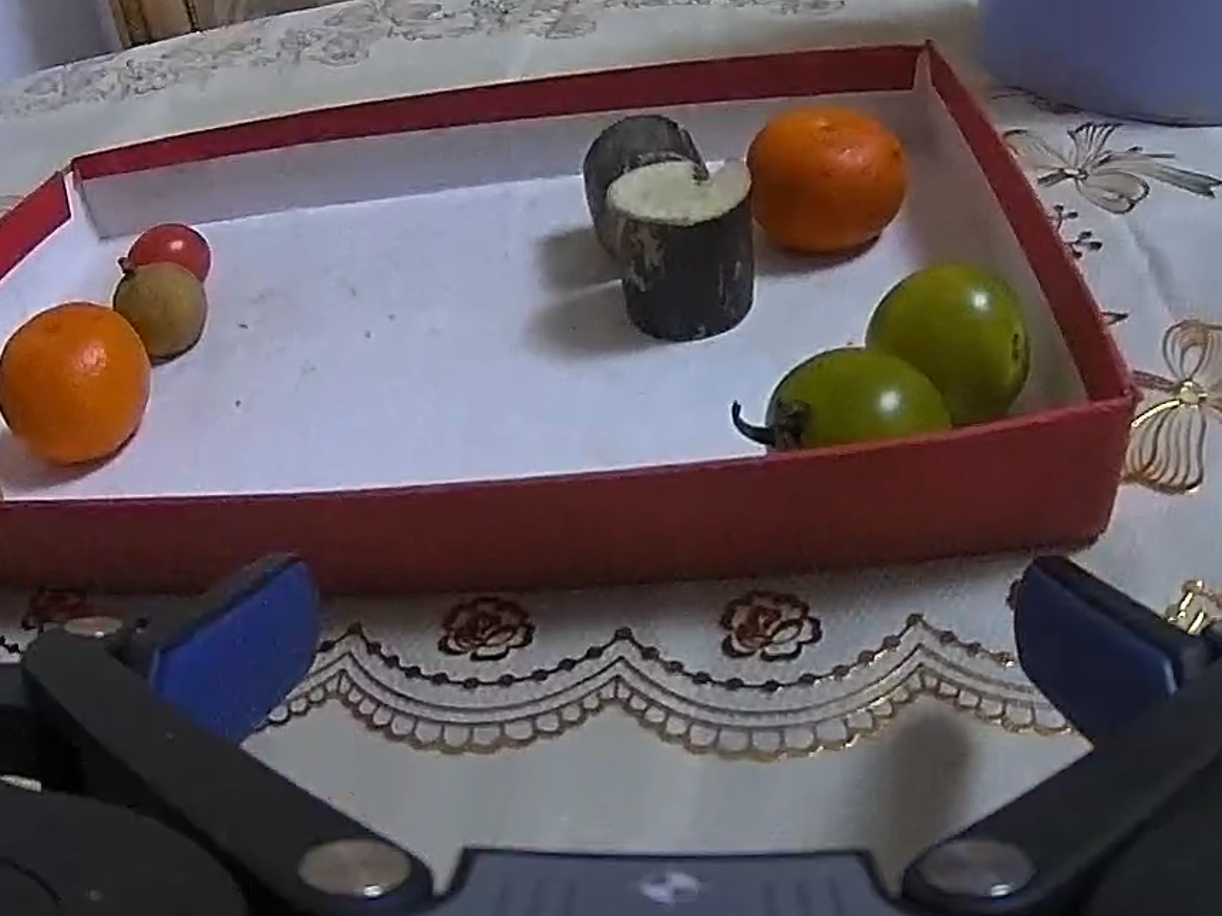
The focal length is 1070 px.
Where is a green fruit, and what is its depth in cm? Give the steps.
Pixel: (952, 319)
Opposite edges: (899, 281), (1020, 389)
Size in pixels = √((1020 − 899)² + (389 − 281)²) = 162 px
Real size ≈ 3.4 cm
Distance from the camera = focal length × real size ÷ size in pixels = 1070 × 3.4 ÷ 162 = 22.5 cm
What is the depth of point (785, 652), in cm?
18.0
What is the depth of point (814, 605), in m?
0.188
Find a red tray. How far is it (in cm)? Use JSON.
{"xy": [423, 396], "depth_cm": 25.9}
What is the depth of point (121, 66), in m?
0.626
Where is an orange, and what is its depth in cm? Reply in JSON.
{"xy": [74, 370], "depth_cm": 23.9}
